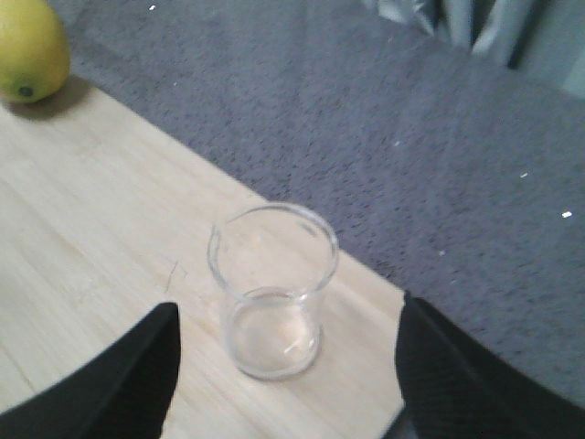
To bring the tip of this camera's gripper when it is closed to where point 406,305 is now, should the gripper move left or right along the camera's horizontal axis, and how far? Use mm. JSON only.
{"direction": "right", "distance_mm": 27}

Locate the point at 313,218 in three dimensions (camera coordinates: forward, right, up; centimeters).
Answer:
(17.7, 0.7, -0.3)

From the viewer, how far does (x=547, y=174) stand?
33.9 cm

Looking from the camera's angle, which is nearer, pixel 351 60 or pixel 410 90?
pixel 410 90

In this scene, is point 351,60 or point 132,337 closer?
point 132,337

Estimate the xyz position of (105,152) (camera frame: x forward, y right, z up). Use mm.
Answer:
(297, -125, 38)

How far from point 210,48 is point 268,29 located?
0.252 feet

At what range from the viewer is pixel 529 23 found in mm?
443

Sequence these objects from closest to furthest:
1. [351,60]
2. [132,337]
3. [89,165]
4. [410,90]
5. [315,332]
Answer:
[132,337], [315,332], [89,165], [410,90], [351,60]

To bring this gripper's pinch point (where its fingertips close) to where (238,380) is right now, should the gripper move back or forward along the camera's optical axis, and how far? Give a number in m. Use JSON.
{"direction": "forward", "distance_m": 0.075}

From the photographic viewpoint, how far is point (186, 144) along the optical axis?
0.34 meters

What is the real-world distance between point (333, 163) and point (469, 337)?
0.25m

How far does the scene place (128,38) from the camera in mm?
457

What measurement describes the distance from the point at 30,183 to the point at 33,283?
0.08m

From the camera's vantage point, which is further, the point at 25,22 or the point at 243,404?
the point at 25,22

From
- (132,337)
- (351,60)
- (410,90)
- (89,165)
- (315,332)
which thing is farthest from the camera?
(351,60)

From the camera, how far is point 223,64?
433mm

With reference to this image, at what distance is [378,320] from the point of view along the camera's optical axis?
21.7 cm

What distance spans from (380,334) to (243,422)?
0.07m

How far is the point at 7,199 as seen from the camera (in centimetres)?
26.1

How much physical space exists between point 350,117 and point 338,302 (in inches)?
7.96

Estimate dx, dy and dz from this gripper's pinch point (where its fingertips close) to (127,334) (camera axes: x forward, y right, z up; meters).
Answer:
(-0.024, -0.036, 0.006)

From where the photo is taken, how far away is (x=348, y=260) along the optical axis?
24.3 centimetres

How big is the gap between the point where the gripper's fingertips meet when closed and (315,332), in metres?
0.10

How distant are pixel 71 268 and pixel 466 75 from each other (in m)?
0.39

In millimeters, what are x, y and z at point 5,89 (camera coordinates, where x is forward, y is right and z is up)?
(299, -192, 80)

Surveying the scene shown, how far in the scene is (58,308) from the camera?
212 millimetres
